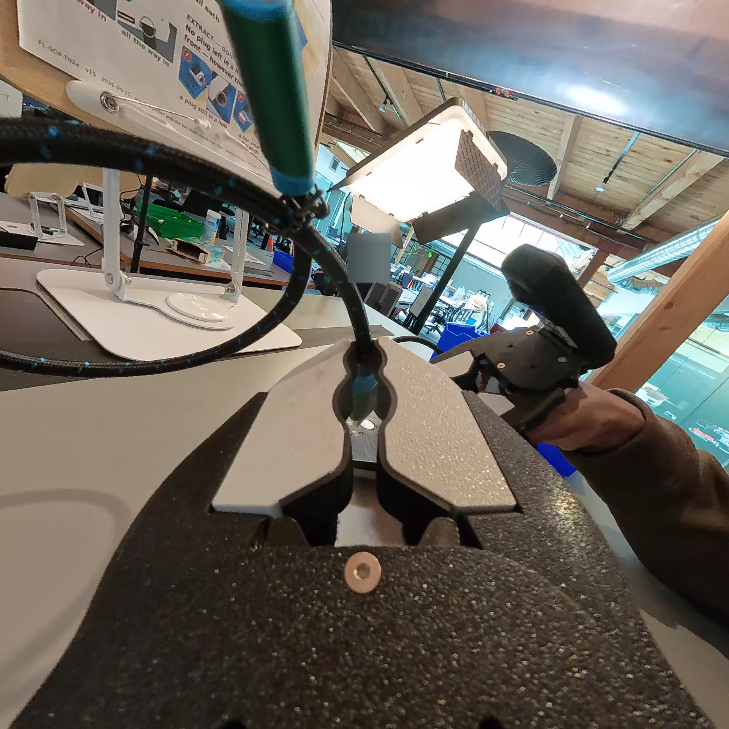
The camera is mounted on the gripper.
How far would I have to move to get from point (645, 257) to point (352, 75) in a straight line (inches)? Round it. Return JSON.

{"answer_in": 204}

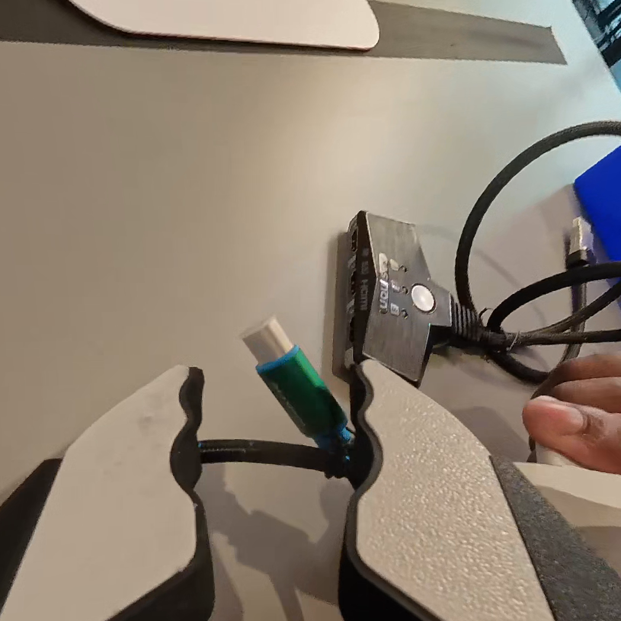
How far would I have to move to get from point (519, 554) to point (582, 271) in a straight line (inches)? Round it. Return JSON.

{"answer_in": 8}

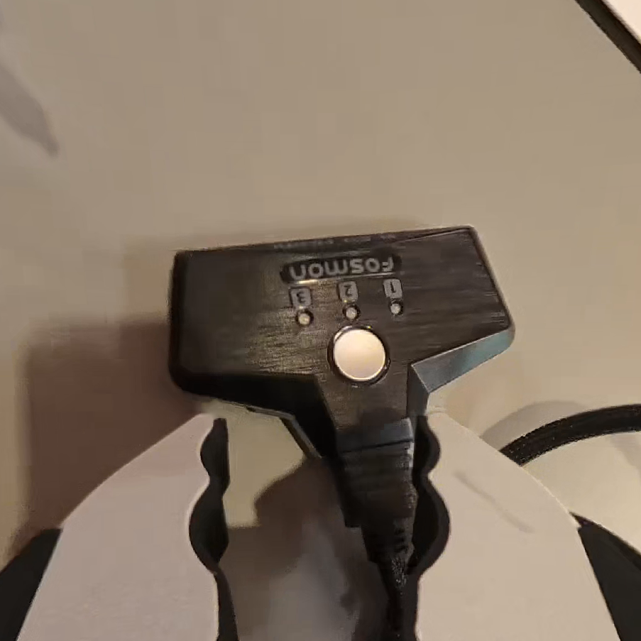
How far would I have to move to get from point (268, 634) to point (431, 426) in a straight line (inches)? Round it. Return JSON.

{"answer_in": 3}

